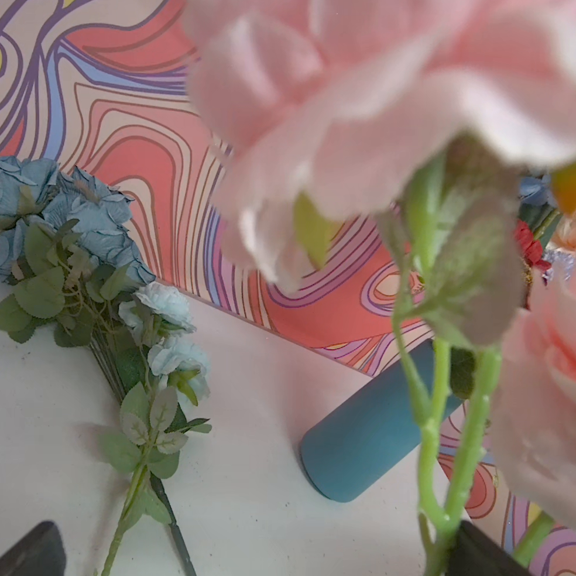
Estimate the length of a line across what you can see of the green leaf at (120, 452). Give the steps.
Physical span ≈ 3.7 cm
Endpoints: (102, 433), (135, 467)
Span in the image = √((135 − 102)² + (467 − 433)²) = 47 px
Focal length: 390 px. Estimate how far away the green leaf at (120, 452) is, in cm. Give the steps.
Distance = focal length × physical span ÷ span in the image = 390 × 3.7 ÷ 47 = 30.7 cm
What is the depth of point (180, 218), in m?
0.57
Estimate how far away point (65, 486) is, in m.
0.31
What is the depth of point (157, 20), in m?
0.43
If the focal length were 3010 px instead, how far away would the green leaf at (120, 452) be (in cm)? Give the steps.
Distance = focal length × physical span ÷ span in the image = 3010 × 3.7 ÷ 47 = 237.0 cm
